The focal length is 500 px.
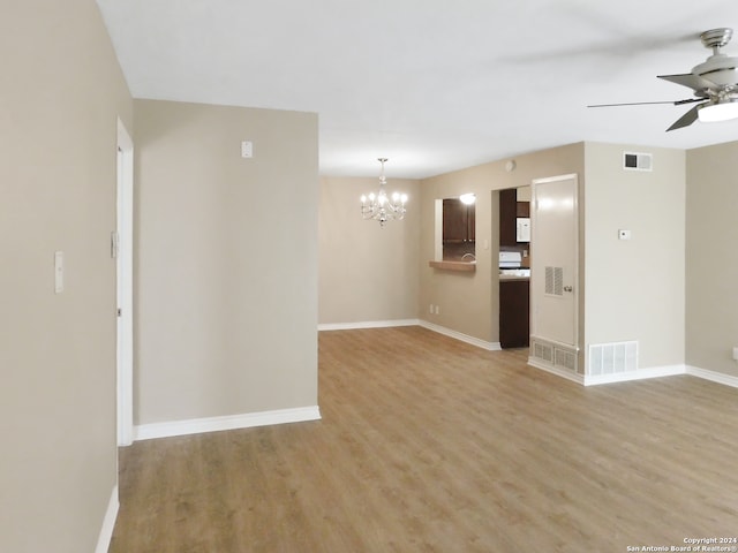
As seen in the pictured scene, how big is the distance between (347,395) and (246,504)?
2003 mm

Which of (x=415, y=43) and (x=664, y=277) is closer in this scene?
(x=415, y=43)

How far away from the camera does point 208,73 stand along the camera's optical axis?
313cm

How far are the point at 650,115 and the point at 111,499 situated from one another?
182 inches

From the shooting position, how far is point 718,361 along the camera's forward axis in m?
5.23

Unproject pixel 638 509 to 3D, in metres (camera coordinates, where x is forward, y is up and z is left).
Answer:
(2.67, -1.24, -1.43)

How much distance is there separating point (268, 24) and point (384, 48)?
2.13ft

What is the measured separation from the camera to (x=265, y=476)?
3057 millimetres

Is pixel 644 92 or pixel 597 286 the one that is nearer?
pixel 644 92

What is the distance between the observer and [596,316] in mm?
5129

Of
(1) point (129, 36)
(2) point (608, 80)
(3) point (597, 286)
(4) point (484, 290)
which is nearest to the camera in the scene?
(1) point (129, 36)

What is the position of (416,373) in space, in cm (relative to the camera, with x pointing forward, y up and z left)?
(548, -106, -52)

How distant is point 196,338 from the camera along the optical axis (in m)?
3.77

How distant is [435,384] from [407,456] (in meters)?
1.79

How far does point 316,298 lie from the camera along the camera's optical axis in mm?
4098

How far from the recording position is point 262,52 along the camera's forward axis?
283 centimetres

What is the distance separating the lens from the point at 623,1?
225cm

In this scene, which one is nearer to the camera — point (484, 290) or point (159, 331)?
point (159, 331)

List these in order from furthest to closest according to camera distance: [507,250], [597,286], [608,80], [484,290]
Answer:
[507,250], [484,290], [597,286], [608,80]

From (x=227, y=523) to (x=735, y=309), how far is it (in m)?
5.17

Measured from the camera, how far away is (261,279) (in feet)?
12.8

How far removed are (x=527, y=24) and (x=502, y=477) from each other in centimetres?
252

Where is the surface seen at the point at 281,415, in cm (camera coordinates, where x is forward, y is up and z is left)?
(397, -110, 69)
